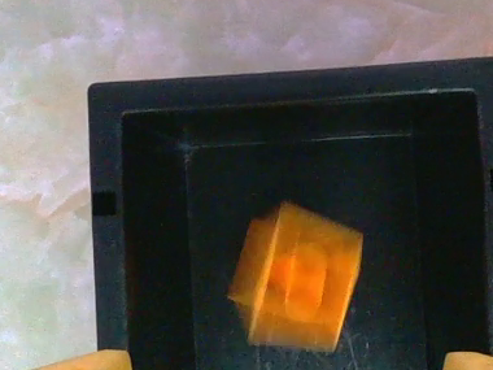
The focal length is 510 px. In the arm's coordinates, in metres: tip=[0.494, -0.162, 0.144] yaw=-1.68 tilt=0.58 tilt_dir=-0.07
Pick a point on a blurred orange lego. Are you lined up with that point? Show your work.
Blurred orange lego: pixel (296, 274)
Going straight down, the gripper lands at: (293, 286)
Error right in the image ≈ 0.002 m
Error up in the image ≈ 0.004 m
Image right, in the arm's axes = (cos(yaw), sin(yaw)) = (cos(-1.68), sin(-1.68)) = (-0.109, -0.994)
Image up, in the arm's axes = (-sin(yaw), cos(yaw)) = (0.994, -0.109)
Move = error right · image right + error up · image up = 0.002 · (-0.109, -0.994) + 0.004 · (0.994, -0.109) = (0.004, -0.002) m
Goal = tip + move = (0.494, -0.162) + (0.004, -0.002) = (0.498, -0.164) m
Length of the move = √(0.004² + (-0.002)²) = 0.004 m
Lined up (within 0.02 m)? 0.004 < 0.02, so yes
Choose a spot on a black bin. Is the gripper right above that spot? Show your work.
Black bin: pixel (144, 264)
Going straight down, the gripper lands at: (293, 286)
Error right in the image ≈ -0.046 m
Error up in the image ≈ 0.009 m
Image right, in the arm's axes = (cos(yaw), sin(yaw)) = (cos(-1.68), sin(-1.68)) = (-0.109, -0.994)
Image up, in the arm's axes = (-sin(yaw), cos(yaw)) = (0.994, -0.109)
Move = error right · image right + error up · image up = -0.046 · (-0.109, -0.994) + 0.009 · (0.994, -0.109) = (0.014, 0.045) m
Goal = tip + move = (0.494, -0.162) + (0.014, 0.045) = (0.508, -0.117) m
Length of the move = √(0.014² + 0.045²) = 0.047 m
Lined up (within 0.02 m)? 0.047 ≥ 0.02, so no
